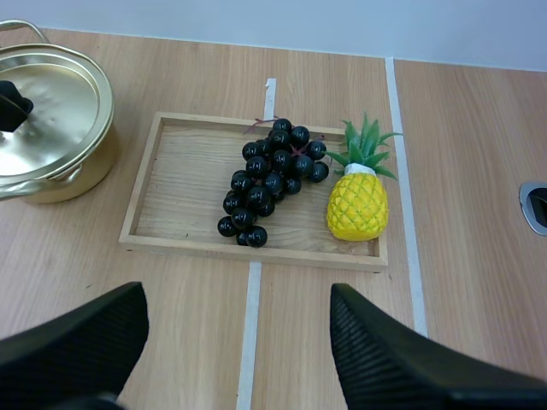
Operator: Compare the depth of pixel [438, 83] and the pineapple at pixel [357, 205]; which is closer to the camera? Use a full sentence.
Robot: Between pixel [438, 83] and the pineapple at pixel [357, 205], the one that comes first in depth is the pineapple at pixel [357, 205].
